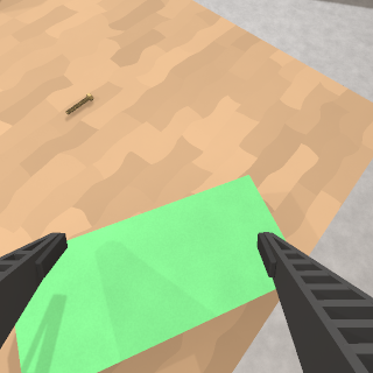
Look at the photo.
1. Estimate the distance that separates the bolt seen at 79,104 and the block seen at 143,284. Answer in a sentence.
As the crow flies, the bolt seen at 79,104 to the block seen at 143,284 is 13.3 cm.
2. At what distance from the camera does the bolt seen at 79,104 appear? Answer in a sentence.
The z-distance from the camera to the bolt seen at 79,104 is 19.6 cm.
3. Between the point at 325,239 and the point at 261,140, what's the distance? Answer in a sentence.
From the point at 325,239 to the point at 261,140 it is 107.7 cm.
